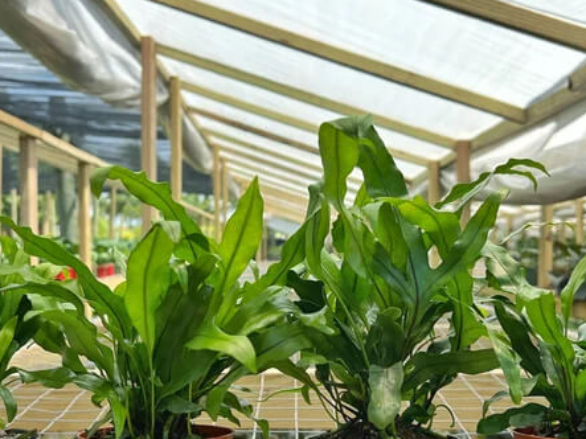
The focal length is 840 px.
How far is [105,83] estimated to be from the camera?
3284mm

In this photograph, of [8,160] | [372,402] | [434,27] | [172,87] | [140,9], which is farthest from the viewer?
[8,160]

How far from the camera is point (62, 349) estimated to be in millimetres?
962

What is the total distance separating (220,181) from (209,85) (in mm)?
4215

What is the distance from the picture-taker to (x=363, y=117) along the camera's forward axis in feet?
2.78

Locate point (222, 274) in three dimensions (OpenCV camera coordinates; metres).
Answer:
(-0.07, 0.06, 0.88)

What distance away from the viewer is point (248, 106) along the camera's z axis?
5.17 metres

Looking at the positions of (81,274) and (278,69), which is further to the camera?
(278,69)

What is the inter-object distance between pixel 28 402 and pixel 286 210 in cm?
1922

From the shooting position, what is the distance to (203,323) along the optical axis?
0.86 m

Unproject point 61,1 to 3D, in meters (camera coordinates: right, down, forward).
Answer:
(-0.71, -0.66, 2.57)

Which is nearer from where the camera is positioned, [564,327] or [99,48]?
[564,327]

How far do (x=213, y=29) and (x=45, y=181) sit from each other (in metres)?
5.39

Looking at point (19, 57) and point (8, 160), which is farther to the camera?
point (8, 160)

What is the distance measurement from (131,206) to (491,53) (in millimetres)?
15687

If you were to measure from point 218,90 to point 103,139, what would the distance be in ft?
4.84

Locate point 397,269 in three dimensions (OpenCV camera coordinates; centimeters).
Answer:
(11, 5, 88)

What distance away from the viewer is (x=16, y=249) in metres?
1.01

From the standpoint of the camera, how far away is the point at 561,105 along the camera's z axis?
288 centimetres

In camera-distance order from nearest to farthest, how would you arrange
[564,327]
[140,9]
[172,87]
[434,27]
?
[564,327], [434,27], [140,9], [172,87]

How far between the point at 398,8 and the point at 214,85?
253cm

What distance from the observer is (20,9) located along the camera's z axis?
2.21 m

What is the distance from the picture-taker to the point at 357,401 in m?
0.94
